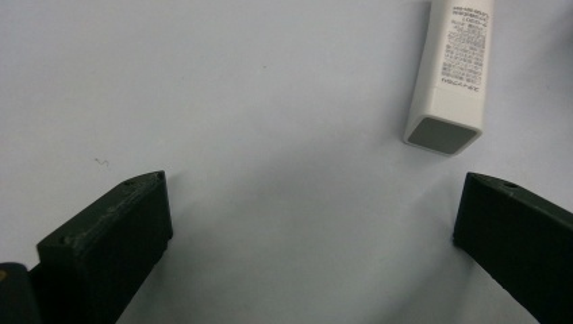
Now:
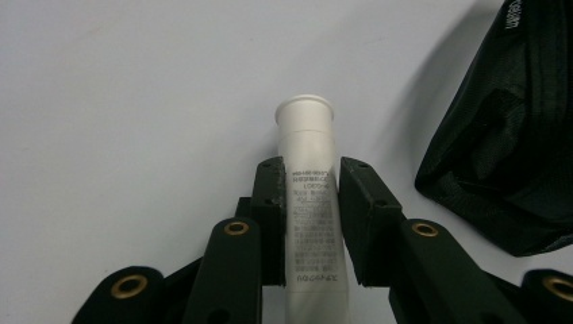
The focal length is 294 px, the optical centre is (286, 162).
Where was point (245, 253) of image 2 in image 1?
on the gripper
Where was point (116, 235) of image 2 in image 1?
[271, 48]
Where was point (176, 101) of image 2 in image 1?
out of view
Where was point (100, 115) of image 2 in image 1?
out of view
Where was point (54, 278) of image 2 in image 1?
[215, 68]
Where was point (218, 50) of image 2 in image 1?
out of view
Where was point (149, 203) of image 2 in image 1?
[303, 30]
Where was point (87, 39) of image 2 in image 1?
out of view
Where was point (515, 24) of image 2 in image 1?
out of view
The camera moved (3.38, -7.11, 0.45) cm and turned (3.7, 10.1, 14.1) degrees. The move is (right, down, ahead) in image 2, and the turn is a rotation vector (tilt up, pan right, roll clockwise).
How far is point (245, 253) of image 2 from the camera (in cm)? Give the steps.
Same point in image 1: it moves with the camera, so can't triangulate
Depth by eye ≈ 6.3 cm
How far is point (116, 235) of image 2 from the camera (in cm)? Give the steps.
Same point in image 1: (271, 48)
Lens distortion: small
With the camera's turn undone = (271, 48) rotated by (-3.7, -10.1, -14.1) degrees = (194, 79)
Shift in y = 79 - 235 = -156 px
Pixels from centre = 79 - 162 = -83 px
Depth = (focal length · move down - pixels from centre · move ahead) / shift = (294 · (-7.11) - (-83) · 0.45) / (-156) = (-2090.34 - (-37.35)) / (-156) = -2052.99 / (-156) = 13.2 cm
